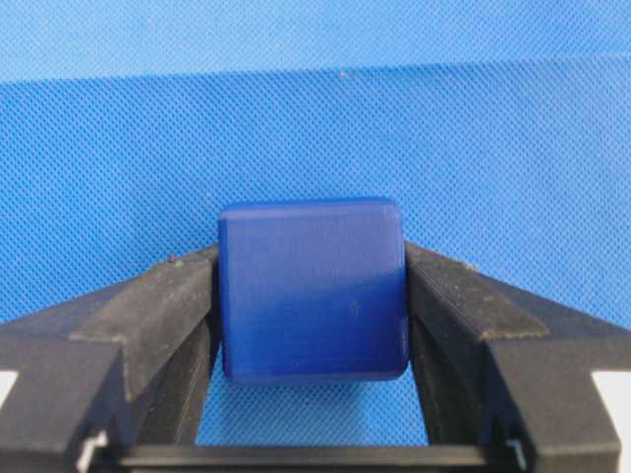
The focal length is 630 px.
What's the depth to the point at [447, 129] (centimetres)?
Somewhere near 18.1 cm.
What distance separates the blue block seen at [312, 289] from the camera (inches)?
It's roughly 5.4 in from the lens.
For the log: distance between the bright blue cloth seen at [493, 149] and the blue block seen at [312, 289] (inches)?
I'd say 3.0 in.
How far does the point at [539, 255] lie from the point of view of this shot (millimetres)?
Maybe 180 mm.
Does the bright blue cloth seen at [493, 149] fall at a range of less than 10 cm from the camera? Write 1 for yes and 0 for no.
0
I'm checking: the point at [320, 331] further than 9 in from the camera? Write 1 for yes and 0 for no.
0
